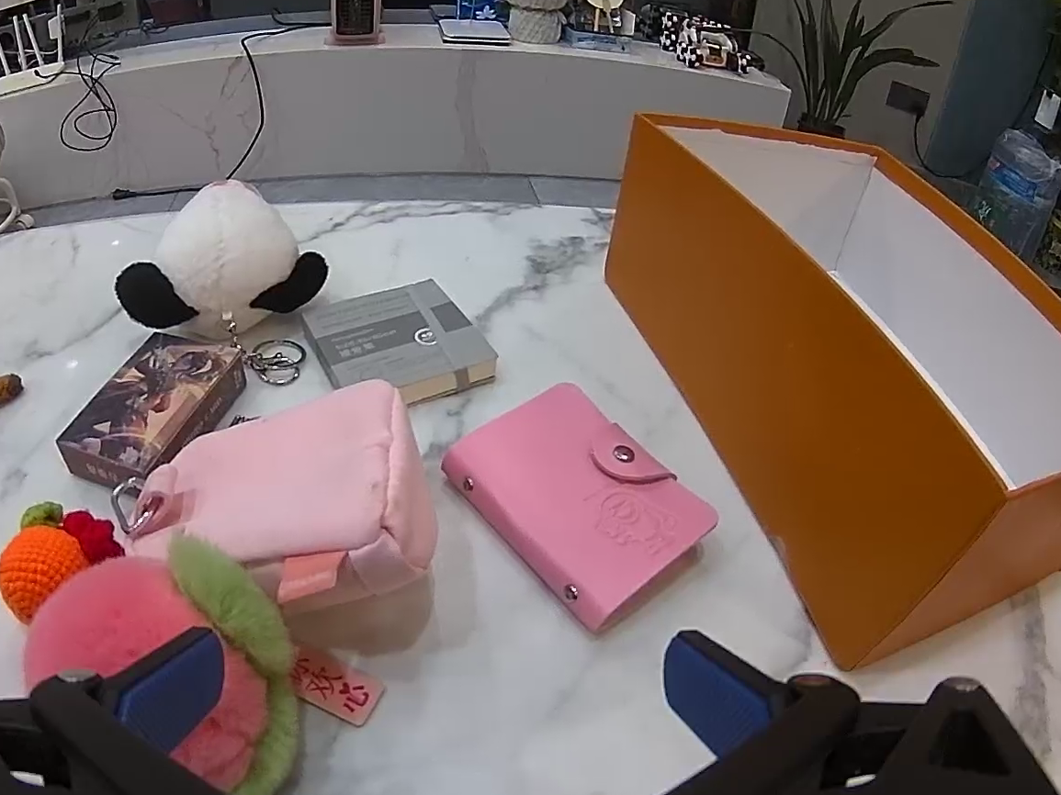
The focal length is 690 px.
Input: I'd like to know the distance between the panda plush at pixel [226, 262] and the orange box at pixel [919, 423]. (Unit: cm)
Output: That's roughly 32.0 centimetres.
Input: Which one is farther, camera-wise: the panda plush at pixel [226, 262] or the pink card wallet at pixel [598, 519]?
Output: The farther one is the panda plush.
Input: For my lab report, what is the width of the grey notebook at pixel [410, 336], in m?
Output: That'd be about 0.083 metres.
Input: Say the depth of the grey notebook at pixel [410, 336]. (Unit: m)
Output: Depth: 0.352 metres.
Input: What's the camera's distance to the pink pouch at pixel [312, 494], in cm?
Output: Its depth is about 22.5 centimetres.
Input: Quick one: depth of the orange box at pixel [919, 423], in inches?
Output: It's 7.6 inches away.
